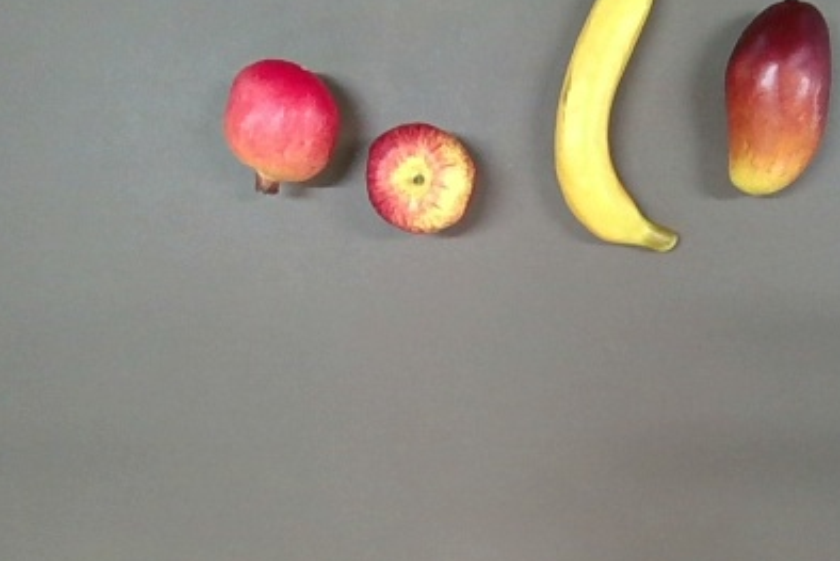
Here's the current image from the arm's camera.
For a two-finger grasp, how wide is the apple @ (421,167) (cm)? 7.0 cm.
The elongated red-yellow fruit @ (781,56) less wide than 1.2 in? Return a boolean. False
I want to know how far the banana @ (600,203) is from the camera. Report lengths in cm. 56.8 cm.
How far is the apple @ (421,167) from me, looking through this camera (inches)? 21.4 in.
